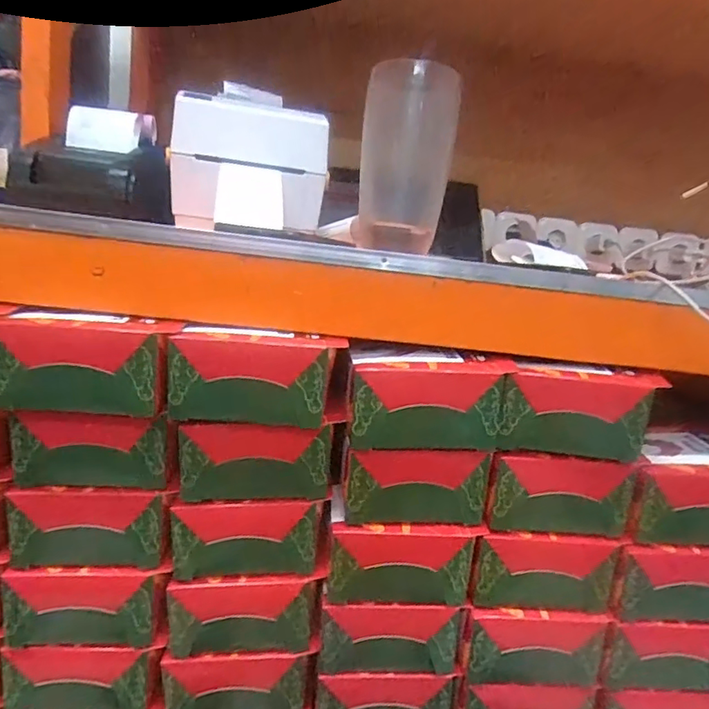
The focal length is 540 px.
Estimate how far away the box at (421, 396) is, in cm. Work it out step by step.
Edges: (351, 400), (501, 408)
True span: about 11.3 cm
Span in pixels = sqrt((501 - 351)^2 + (408 - 400)^2) = 150 px
Distance = focal length * true span / span in pixels = 540 * 11.3 / 150 = 40.7 cm
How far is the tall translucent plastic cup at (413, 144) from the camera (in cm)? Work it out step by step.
Edges: (419, 59), (392, 251)
True span: about 16.5 cm
Span in pixels = sqrt((419 - 392)^2 + (251 - 59)^2) = 194 px
Distance = focal length * true span / span in pixels = 540 * 16.5 / 194 = 45.9 cm
